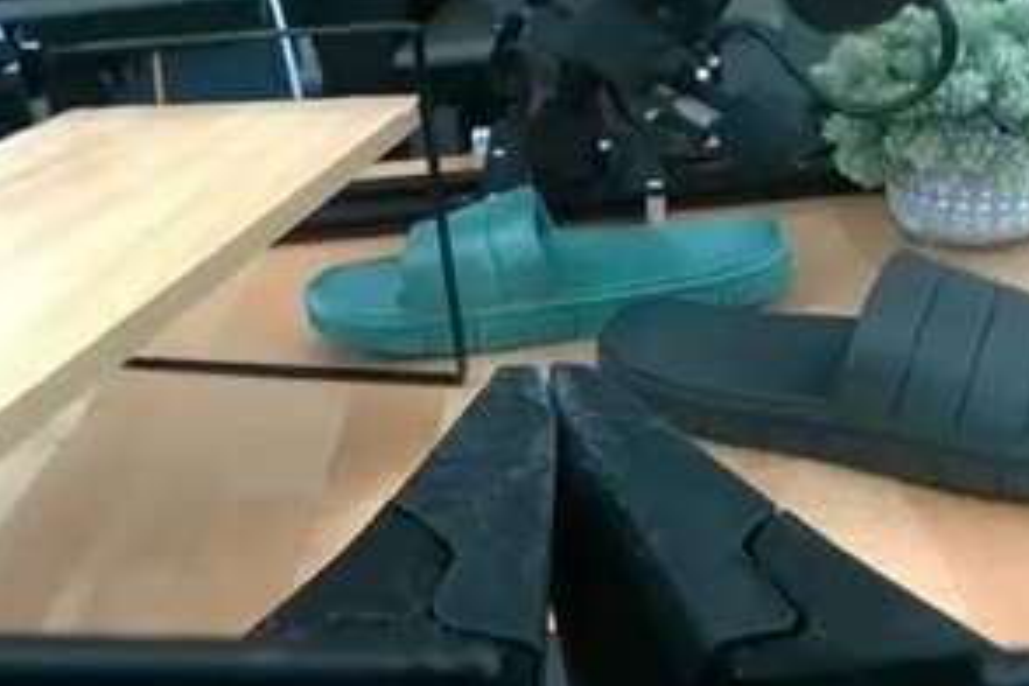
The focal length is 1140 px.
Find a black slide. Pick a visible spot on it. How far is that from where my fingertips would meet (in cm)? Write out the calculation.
Where the fingertips would meet: at (549, 417), depth: about 11.0 cm
Black slide: at (929, 393), depth: about 42.6 cm
Ahead = object depth - fingertip depth = 42.6 - 11.0 = 31.6 cm
Right of the fingertips: about 17.3 cm
Down from the fingertips: about 4.7 cm
Total distance = sqrt(ahead^2 + right^2 + down^2) = sqrt(31.6^2 + 17.3^2 + 4.7^2) = 36.3 cm
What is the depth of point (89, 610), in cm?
42.6
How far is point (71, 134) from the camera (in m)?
0.535
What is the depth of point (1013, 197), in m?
0.611
